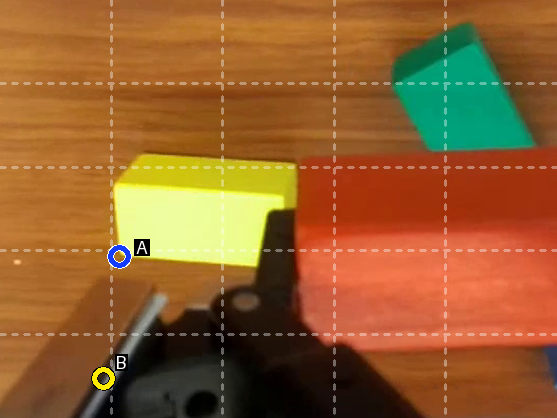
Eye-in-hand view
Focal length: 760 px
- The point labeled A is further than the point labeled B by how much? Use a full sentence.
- The point labeled A sits deeper in the scene than the point labeled B, by 21.0 cm.
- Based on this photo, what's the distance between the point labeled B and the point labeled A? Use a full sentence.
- The actual distance between the point labeled B and the point labeled A is close to 21.4 cm.
